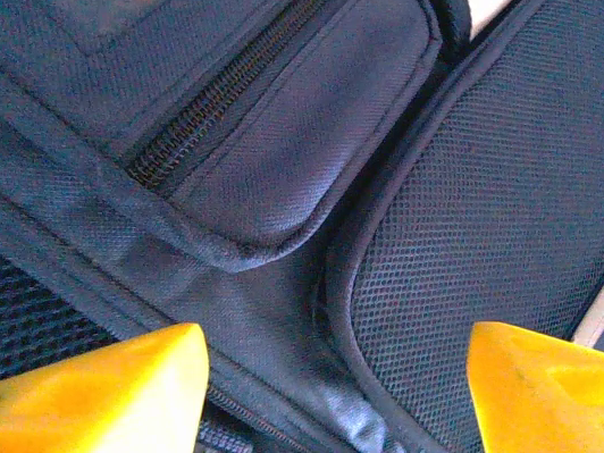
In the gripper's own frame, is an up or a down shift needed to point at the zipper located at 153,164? up
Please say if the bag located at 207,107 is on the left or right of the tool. left
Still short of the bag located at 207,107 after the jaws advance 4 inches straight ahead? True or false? false
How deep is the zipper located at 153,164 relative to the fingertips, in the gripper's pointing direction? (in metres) 0.031
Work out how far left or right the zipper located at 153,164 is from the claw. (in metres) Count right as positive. -0.045
